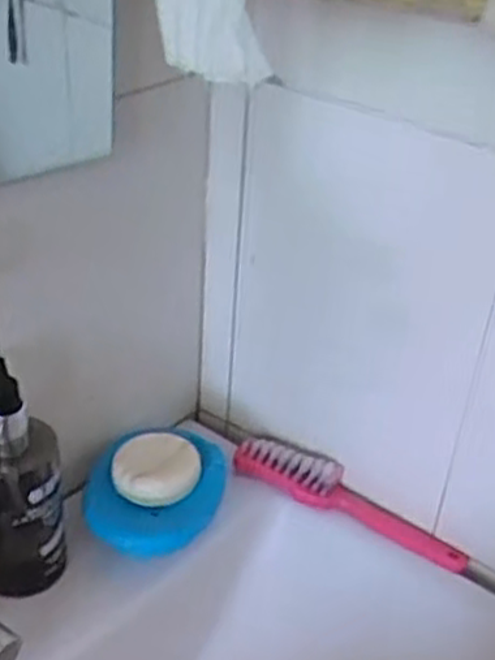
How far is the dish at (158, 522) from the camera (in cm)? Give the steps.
Edges: (83, 493), (224, 493)
True span across the view ≈ 10.5 cm
Span in the image = 224 − 83 = 141 px
Focal length ≈ 890 px
Depth = focal length × true span / span in the image = 890 × 10.5 / 141 = 66.3 cm
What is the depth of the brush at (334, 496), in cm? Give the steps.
Edges: (234, 453), (470, 562)
True span across the view ≈ 20.1 cm
Span in the image = √((470 − 234)² + (562 − 453)²) = 260 px
Depth = focal length × true span / span in the image = 890 × 20.1 / 260 = 68.8 cm
